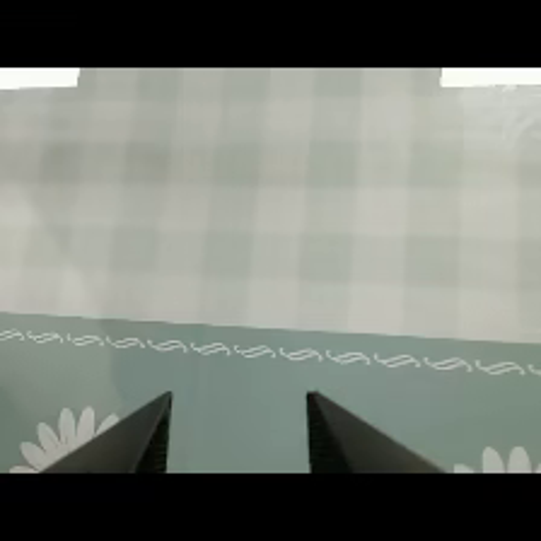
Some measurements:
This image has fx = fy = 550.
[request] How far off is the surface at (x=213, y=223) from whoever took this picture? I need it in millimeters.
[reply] 457 millimeters
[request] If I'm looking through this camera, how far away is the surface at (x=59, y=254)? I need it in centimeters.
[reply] 47.6 centimeters
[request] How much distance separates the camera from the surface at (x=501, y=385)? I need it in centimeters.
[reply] 39.1 centimeters
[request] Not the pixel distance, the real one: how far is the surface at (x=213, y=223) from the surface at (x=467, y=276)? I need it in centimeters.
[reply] 20.1 centimeters
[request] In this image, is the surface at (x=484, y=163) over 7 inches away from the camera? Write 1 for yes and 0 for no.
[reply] 1
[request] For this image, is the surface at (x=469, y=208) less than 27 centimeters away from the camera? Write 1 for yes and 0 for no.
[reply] 0
